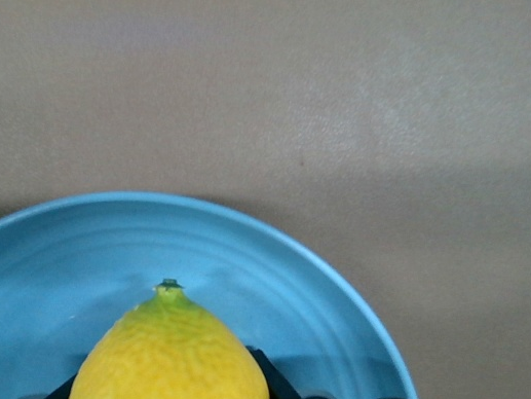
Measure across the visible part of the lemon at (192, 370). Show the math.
Physical size: about 5.1 cm
Edges: (79, 370), (260, 370)
Size in pixels = 260 - 79 = 181 px
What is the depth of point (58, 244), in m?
0.14
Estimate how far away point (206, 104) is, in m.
0.15
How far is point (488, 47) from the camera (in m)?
0.15
